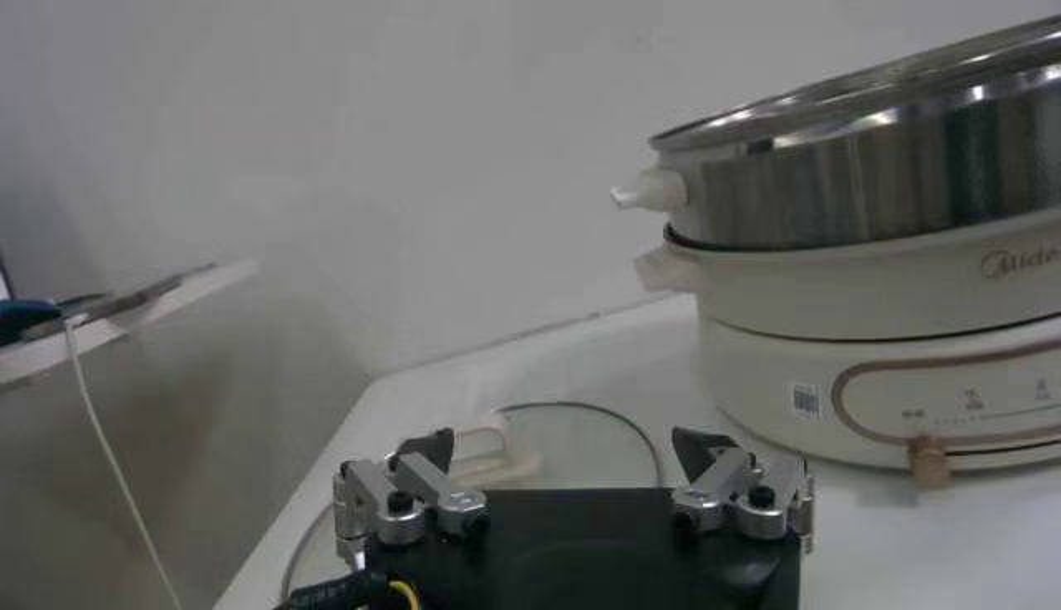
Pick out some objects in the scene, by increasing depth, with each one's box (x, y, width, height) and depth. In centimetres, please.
stainless steel steamer pot: [652, 17, 409, 233]; 23.7 cm
white electric cooker: [612, 18, 449, 453]; 26.8 cm
white shelf: [0, 260, 259, 126]; 35.7 cm

